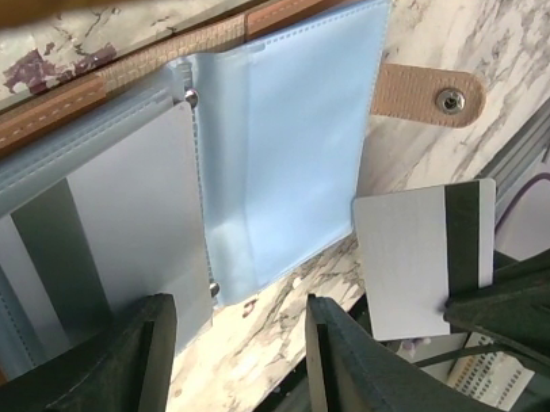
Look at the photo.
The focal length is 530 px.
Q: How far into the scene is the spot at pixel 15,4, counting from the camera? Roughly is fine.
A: 9 cm
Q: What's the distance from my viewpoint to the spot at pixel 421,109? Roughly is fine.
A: 20 cm
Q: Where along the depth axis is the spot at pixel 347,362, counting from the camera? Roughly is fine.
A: 9 cm
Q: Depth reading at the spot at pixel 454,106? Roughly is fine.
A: 19 cm
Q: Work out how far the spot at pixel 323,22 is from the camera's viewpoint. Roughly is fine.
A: 15 cm
